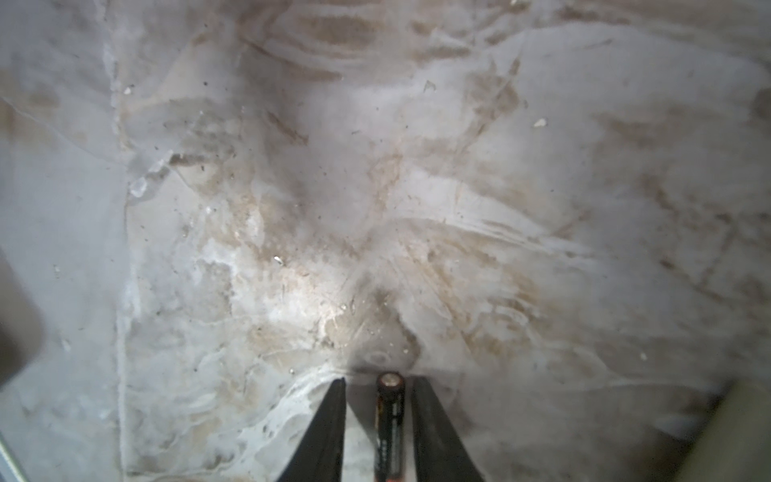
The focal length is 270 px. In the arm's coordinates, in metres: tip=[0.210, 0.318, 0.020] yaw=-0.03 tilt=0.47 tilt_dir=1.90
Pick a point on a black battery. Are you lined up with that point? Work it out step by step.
Black battery: pixel (389, 412)
Spot straight below the gripper: (376, 391)
Error right in the image ≈ 0.004 m
Error up in the image ≈ -0.007 m
Image right, in the arm's axes = (cos(yaw), sin(yaw)) = (cos(-0.03), sin(-0.03)) = (1.000, -0.030)
Image up, in the arm's axes = (-sin(yaw), cos(yaw)) = (0.030, 1.000)
Move = error right × image right + error up × image up = 0.004 × (1.000, -0.030) + (-0.007) × (0.030, 1.000) = (0.004, -0.007) m
Goal = tip + move = (0.210, 0.318) + (0.004, -0.007) = (0.214, 0.311) m
Distance to move = √(0.004² + (-0.007)²) = 0.008 m
Lined up (within 0.02 m)? 0.008 < 0.02, so yes
